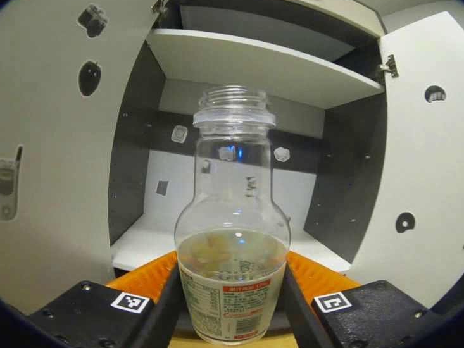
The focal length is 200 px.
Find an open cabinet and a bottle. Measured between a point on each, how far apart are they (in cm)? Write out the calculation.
Open cabinet: pixel (264, 62), depth ≈ 34.9 cm
Bottle: pixel (233, 233), depth ≈ 8.3 cm
Offset in the image plane ≈ 26.0 cm
Depth offset = 34.9 - 8.3 = 26.6 cm
Straight-line distance = sqrt(offset in the image plane^2 + depth offset^2) = sqrt(26.0^2 + 26.6^2) = 37.2 cm
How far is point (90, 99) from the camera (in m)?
0.167
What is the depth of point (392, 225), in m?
0.245
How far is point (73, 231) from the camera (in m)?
0.156
